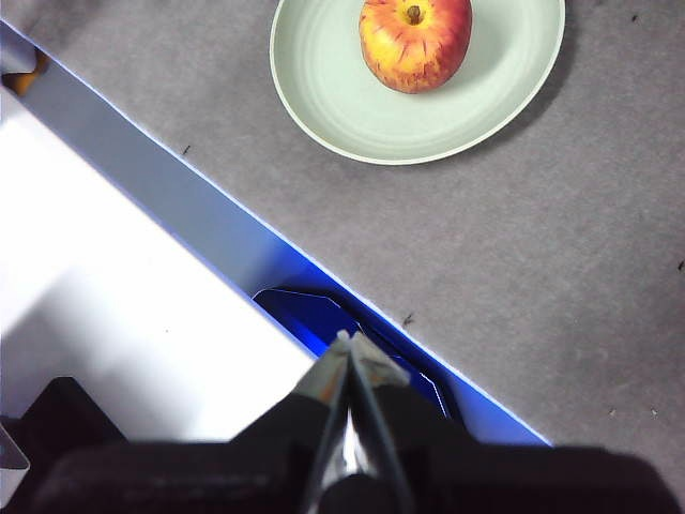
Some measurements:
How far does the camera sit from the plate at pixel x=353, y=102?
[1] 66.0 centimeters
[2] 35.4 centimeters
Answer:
[2] 35.4 centimeters
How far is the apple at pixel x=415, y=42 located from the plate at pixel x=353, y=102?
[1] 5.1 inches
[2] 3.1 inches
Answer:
[2] 3.1 inches
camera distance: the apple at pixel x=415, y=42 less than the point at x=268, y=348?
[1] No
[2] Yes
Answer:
[2] Yes
